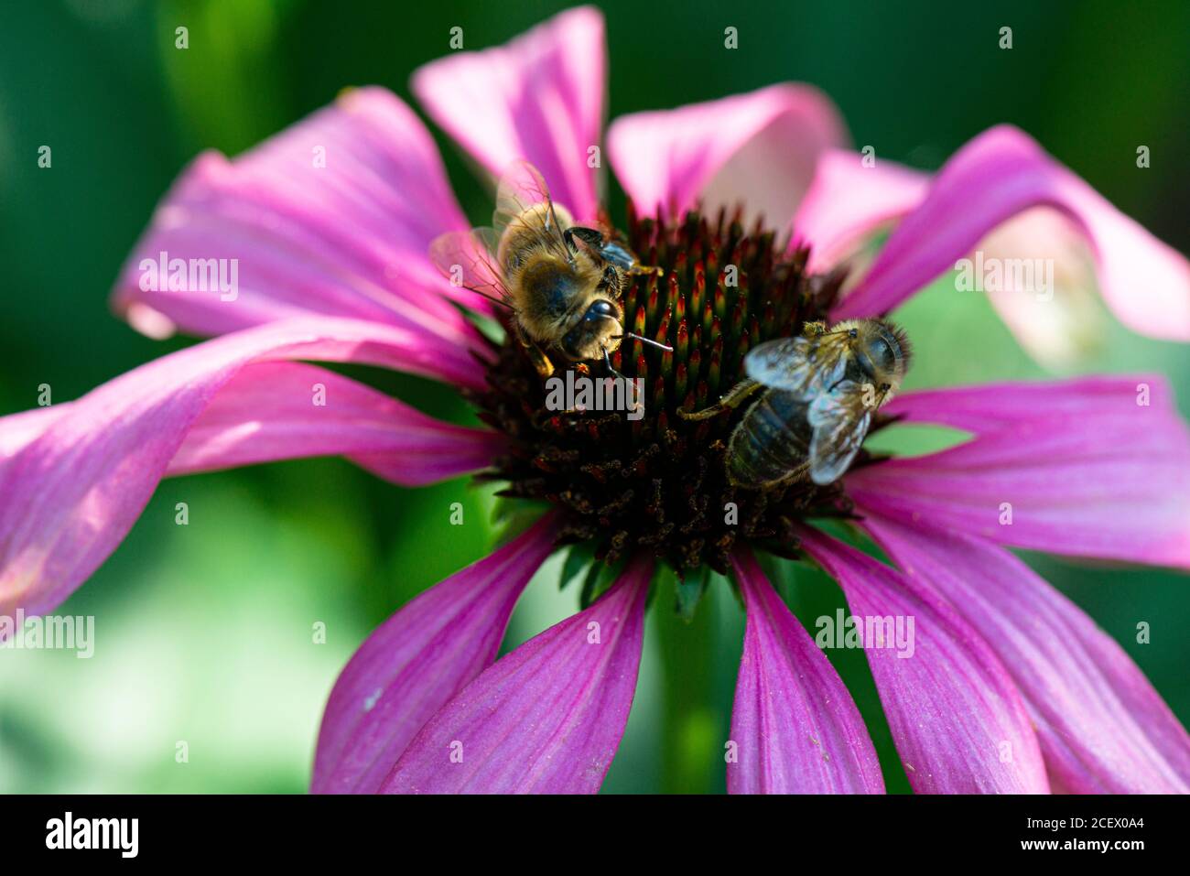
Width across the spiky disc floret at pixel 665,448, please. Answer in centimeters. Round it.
The spiky disc floret at pixel 665,448: about 2 cm.
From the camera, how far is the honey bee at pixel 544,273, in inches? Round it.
4 in.
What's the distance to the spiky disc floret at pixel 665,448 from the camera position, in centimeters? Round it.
Around 10 cm.
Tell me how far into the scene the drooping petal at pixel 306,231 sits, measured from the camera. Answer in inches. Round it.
That's 5 in.
